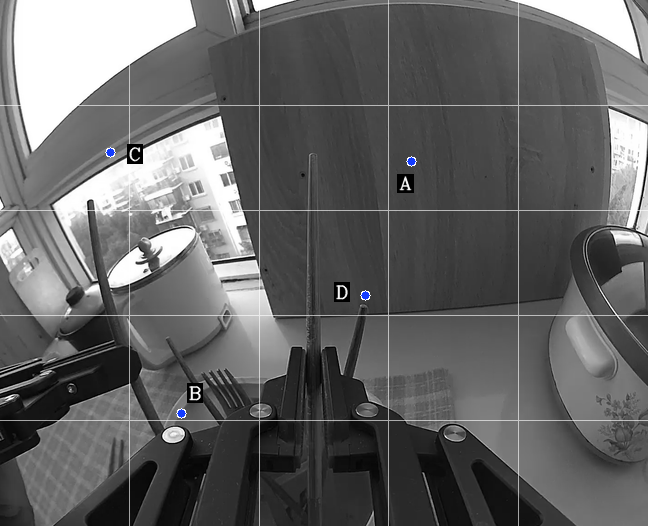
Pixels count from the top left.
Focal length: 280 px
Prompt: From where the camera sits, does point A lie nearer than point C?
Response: yes

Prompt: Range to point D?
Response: The camera is 15.2in from point D.

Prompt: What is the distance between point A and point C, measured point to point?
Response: approx 19.9in

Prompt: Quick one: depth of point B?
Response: Estimated at 6.2in.

